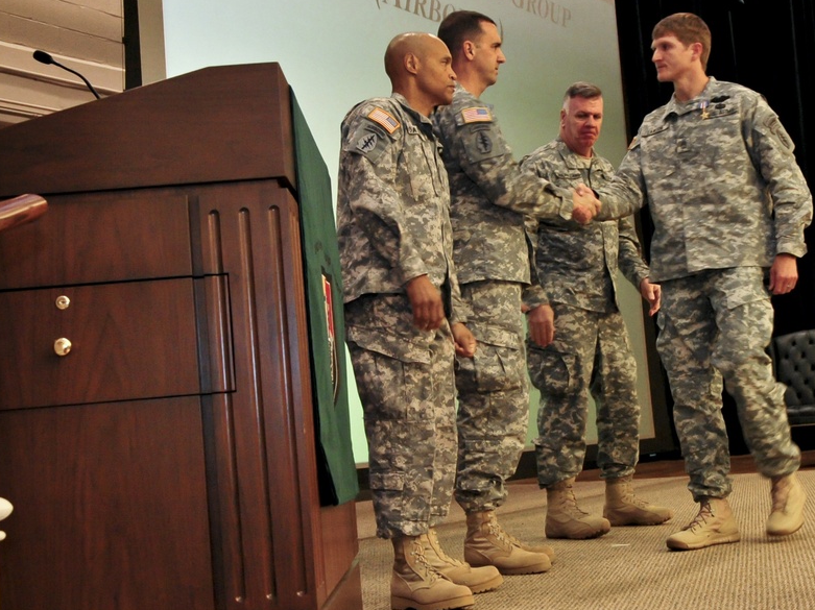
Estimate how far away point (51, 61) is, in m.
2.322
